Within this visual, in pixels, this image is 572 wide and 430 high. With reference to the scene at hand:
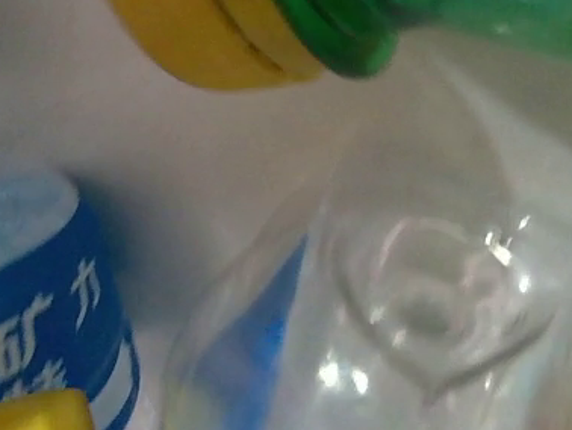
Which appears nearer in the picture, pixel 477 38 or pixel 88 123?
pixel 477 38

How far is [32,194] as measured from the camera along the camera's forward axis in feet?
0.36

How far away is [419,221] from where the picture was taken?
94 millimetres

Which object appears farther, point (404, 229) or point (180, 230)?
point (180, 230)

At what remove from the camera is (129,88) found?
11.3 centimetres

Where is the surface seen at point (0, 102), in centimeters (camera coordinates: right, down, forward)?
(-6.0, -2.4, 13.0)

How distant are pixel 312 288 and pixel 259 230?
0.02 m

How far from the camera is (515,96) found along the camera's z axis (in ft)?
0.27

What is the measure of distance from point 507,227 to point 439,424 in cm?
3.3

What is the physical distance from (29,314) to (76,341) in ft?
0.04

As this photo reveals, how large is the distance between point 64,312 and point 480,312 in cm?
6.8

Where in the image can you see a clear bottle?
(407, 376)

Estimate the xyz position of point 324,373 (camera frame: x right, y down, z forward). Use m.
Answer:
(0.006, 0.026, 0.099)

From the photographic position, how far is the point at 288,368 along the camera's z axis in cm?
10.2

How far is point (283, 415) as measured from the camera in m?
0.10

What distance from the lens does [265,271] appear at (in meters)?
0.11

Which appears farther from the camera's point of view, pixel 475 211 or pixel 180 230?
pixel 180 230

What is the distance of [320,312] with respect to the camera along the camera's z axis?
0.324ft
